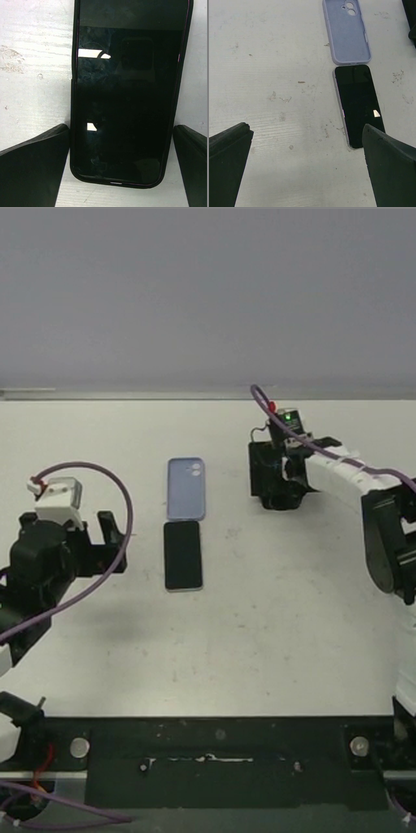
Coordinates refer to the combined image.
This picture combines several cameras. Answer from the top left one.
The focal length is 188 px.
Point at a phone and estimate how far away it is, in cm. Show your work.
Position in the image: (124, 108)
Edge pixels: (71, 89), (178, 94)
Span in the image = √((178 - 71)² + (94 - 89)²) = 107 px
True span ≈ 7.6 cm
Depth = focal length · true span / span in the image = 188 · 7.6 / 107 = 13.4 cm
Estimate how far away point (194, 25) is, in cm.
13.1
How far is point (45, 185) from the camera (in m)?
0.10
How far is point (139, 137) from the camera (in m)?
0.14
